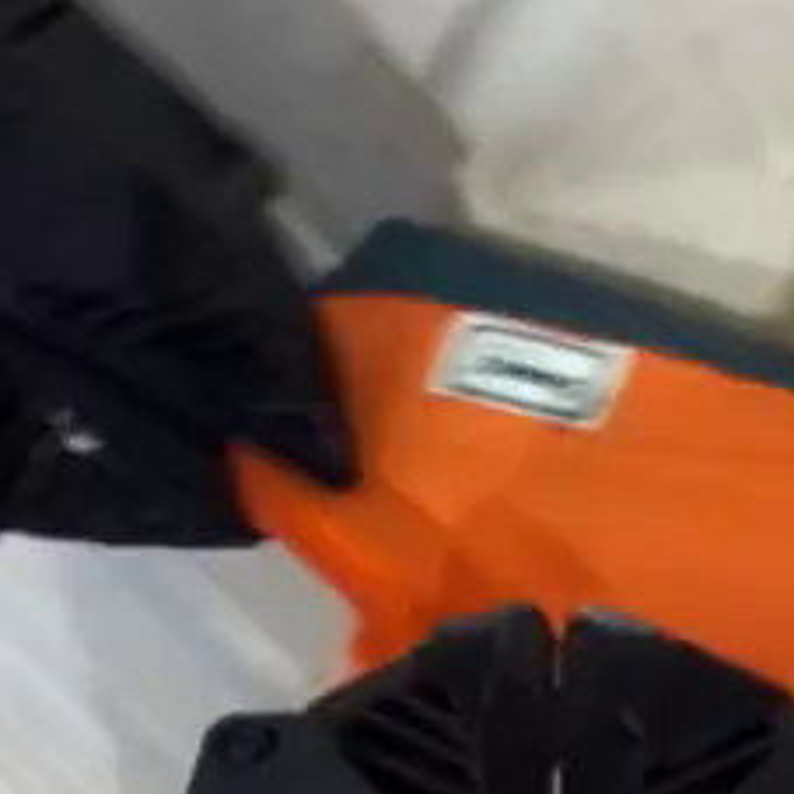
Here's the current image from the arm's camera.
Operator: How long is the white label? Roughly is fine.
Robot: 38 millimetres
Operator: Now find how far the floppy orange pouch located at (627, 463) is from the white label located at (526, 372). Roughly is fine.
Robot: 30 millimetres
